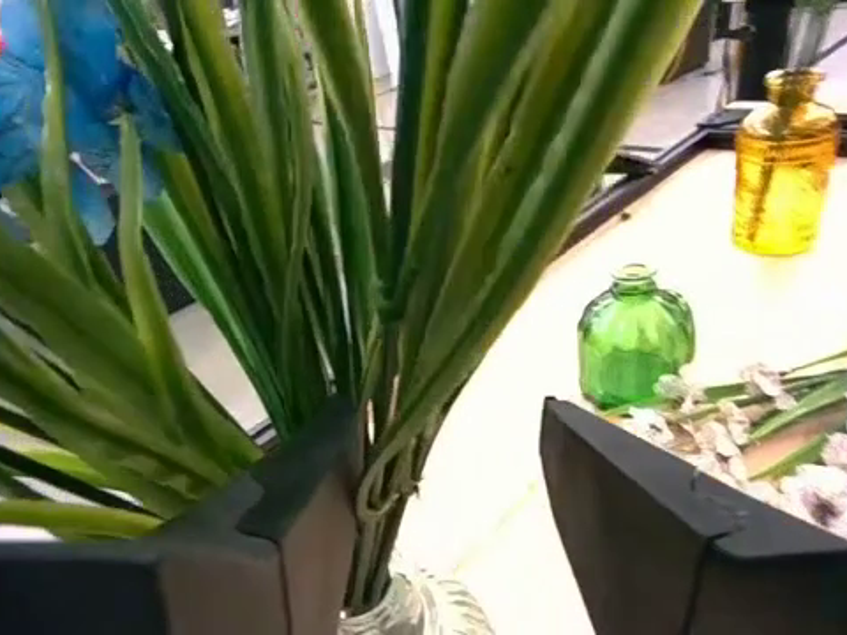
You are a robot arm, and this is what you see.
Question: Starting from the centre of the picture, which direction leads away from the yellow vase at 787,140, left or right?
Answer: left

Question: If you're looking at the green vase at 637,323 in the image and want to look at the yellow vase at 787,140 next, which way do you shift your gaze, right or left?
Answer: right

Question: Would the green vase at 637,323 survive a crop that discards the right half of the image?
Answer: no

